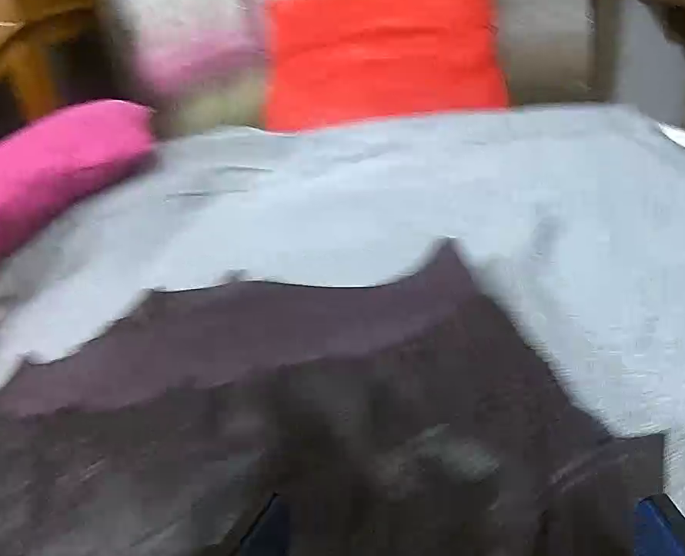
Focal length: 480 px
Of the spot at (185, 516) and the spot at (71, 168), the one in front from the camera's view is the spot at (185, 516).
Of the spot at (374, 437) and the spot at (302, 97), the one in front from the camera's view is the spot at (374, 437).
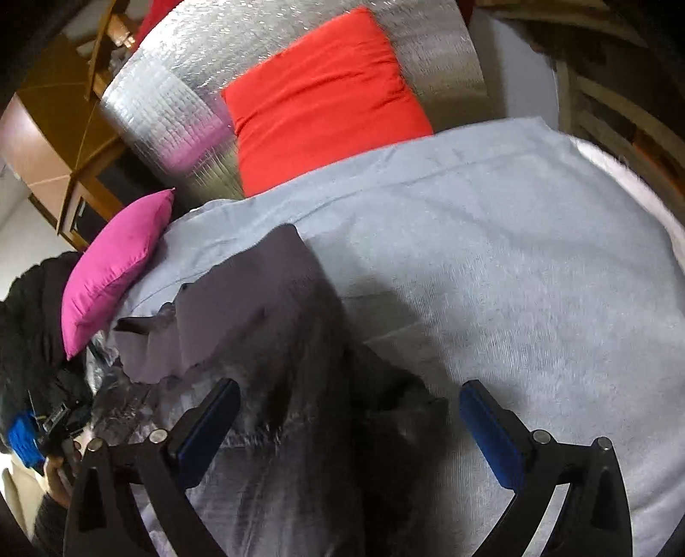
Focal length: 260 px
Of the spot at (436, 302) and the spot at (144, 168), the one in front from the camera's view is the spot at (436, 302).
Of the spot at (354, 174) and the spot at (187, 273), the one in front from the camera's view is the spot at (354, 174).
